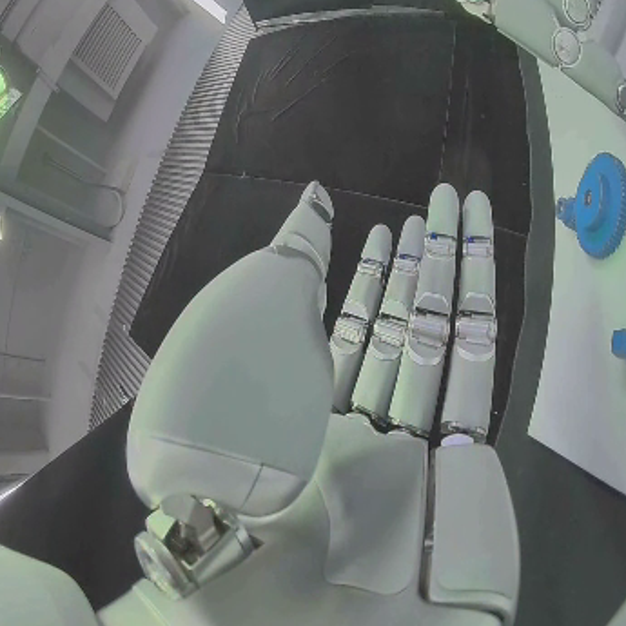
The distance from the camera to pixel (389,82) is 0.694 meters.
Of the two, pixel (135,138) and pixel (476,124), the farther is pixel (135,138).
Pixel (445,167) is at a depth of 0.618 meters.
